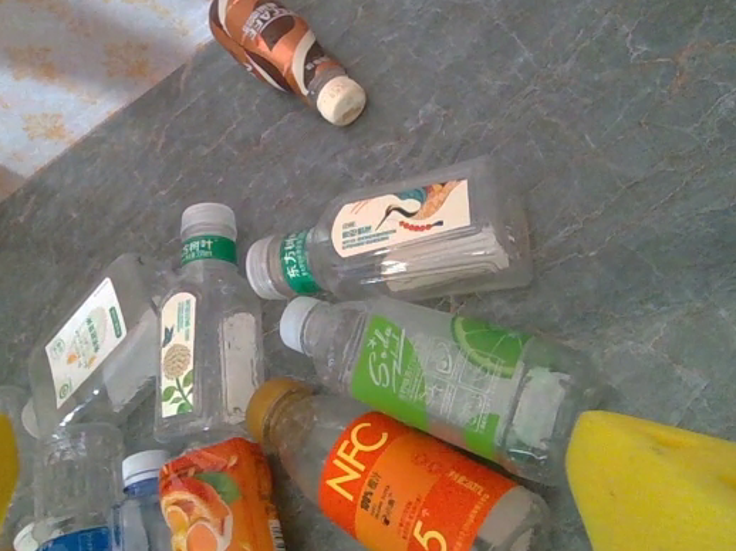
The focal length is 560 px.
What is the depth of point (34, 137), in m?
0.649
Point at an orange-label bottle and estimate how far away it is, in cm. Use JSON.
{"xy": [399, 489], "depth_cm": 23.5}
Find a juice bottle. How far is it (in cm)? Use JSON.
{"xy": [424, 506], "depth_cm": 22.6}
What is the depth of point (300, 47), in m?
0.406
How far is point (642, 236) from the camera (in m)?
0.267
